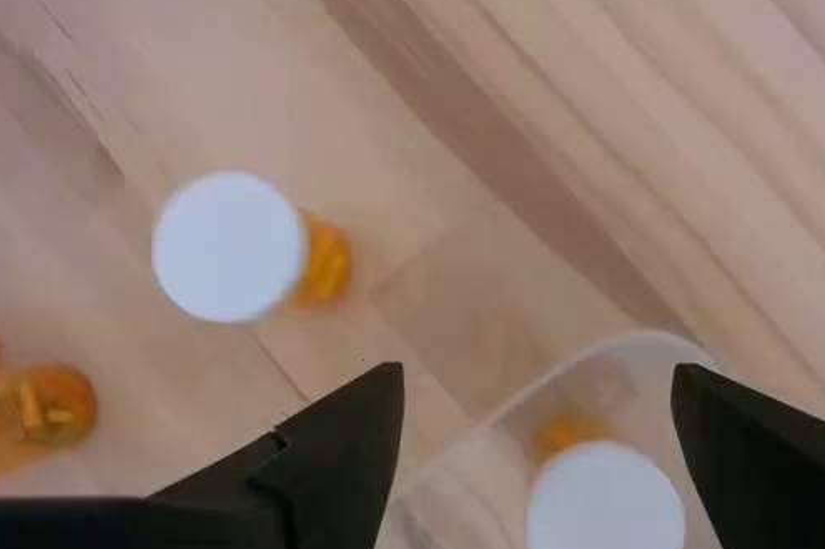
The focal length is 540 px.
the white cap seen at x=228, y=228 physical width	44 millimetres
